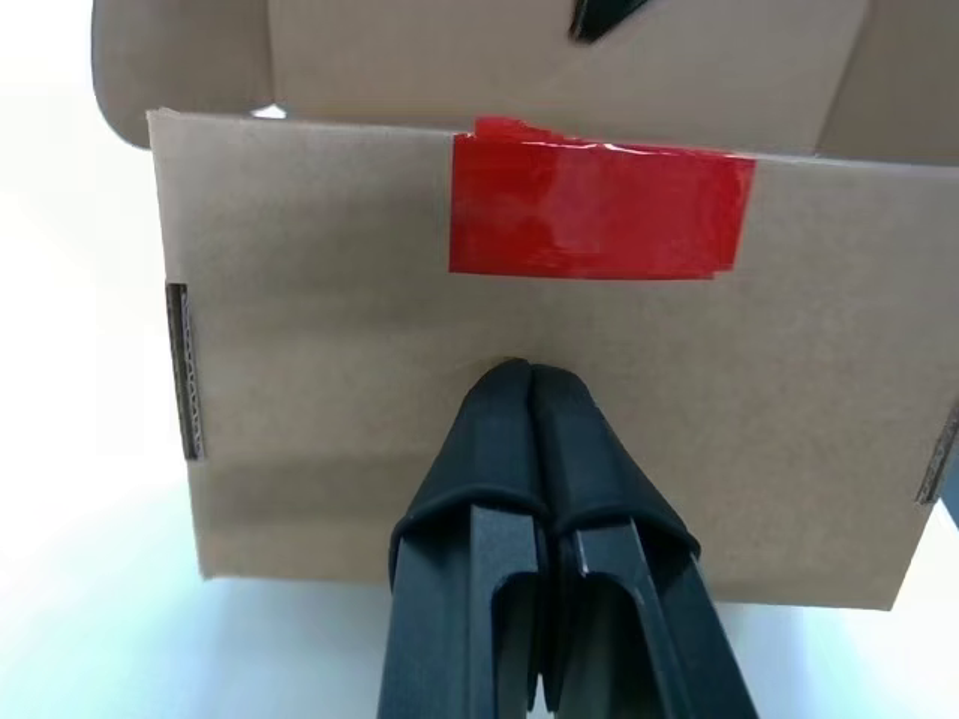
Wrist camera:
Say the depth of the tape located at (x=600, y=208).
=> 9.3 cm
Let me know whether the tape located at (x=600, y=208) exceeds 0.8 cm in width. (Y/N)
=> Y
how big is the tape located at (x=600, y=208) lengthwise
=> 4.7 cm
